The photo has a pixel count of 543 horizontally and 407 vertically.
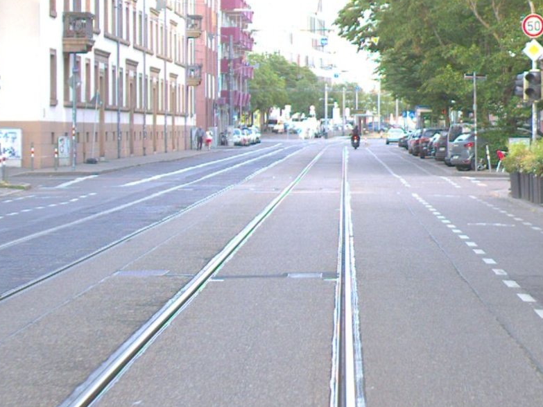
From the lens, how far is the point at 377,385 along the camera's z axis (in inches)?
552

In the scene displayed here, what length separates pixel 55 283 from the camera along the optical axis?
2376cm

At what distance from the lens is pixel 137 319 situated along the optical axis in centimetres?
1901

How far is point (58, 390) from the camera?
1387 cm

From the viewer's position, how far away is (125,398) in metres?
13.4

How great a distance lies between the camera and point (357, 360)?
15925 mm

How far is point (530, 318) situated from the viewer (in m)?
19.6

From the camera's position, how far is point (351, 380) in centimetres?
1449
